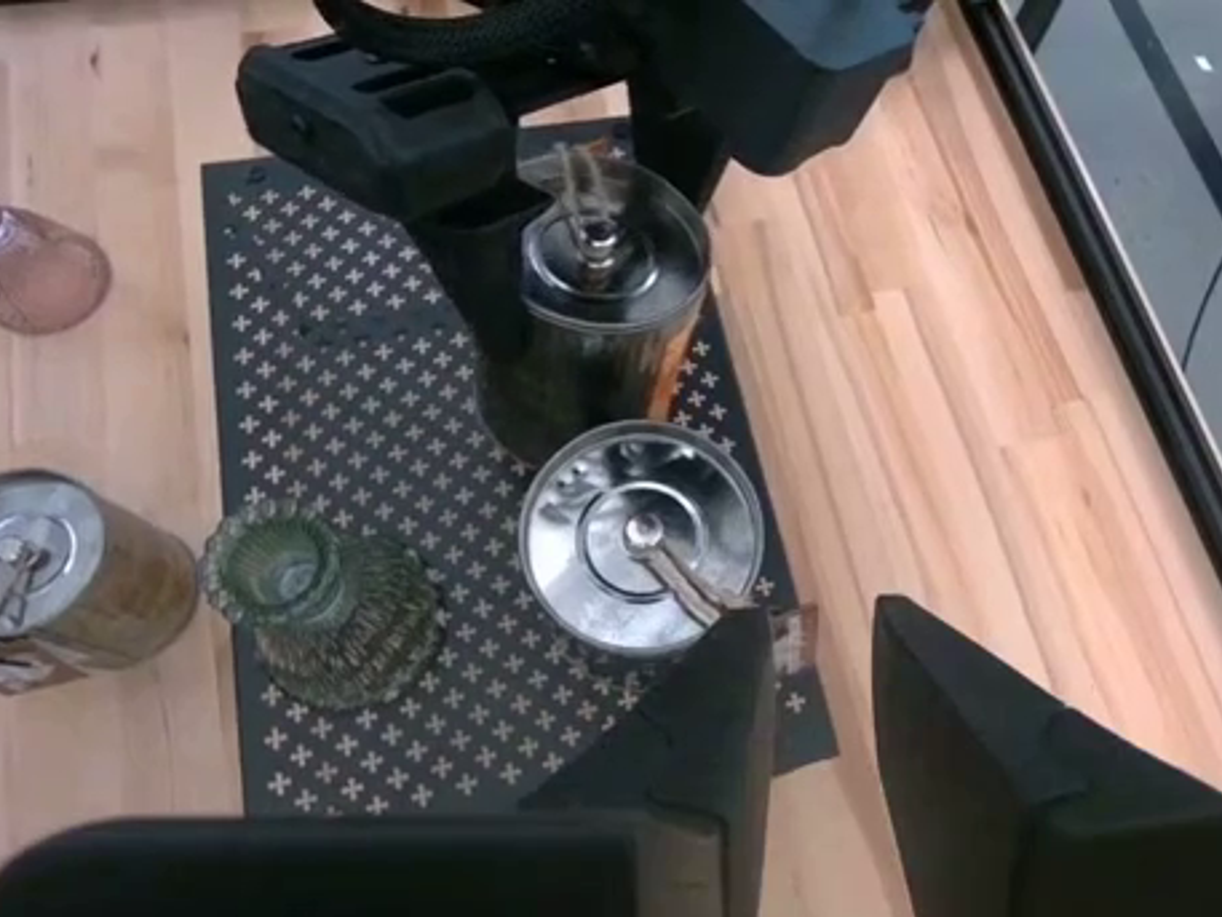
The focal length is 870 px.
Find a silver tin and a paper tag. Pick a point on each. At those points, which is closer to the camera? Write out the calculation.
Silver tin: pixel (640, 477), depth ≈ 27.9 cm
Paper tag: pixel (22, 669), depth ≈ 38.9 cm
Compare the depths: 27.9 < 38.9
Closer to the camera: silver tin
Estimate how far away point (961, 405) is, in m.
0.56
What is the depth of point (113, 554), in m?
0.39
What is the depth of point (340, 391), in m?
0.37
